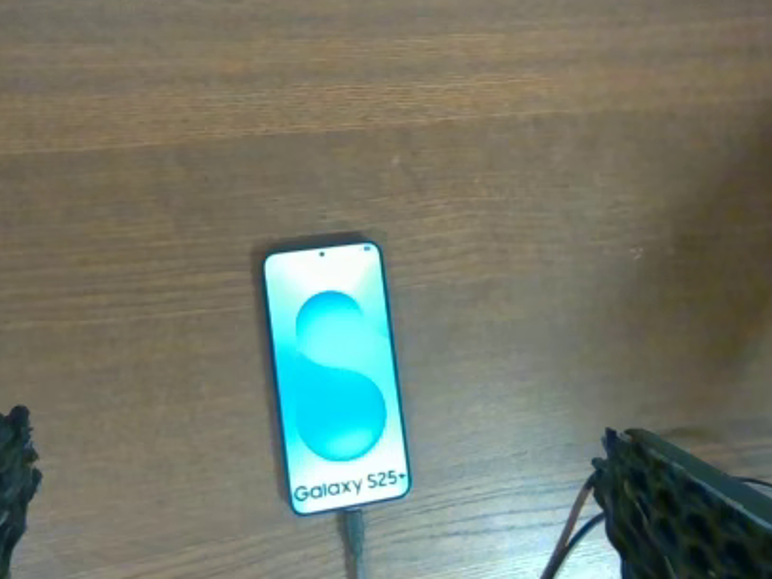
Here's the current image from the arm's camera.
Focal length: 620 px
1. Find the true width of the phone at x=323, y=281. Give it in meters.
0.07 meters
